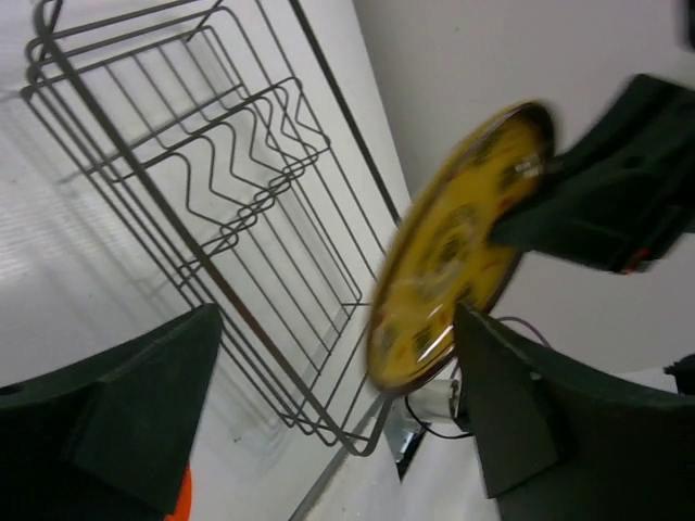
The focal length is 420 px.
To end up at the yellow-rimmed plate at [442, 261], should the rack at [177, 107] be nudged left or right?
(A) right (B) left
A
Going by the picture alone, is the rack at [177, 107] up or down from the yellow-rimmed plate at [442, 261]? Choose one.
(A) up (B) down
A
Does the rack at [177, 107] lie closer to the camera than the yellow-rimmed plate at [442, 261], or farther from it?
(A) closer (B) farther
B
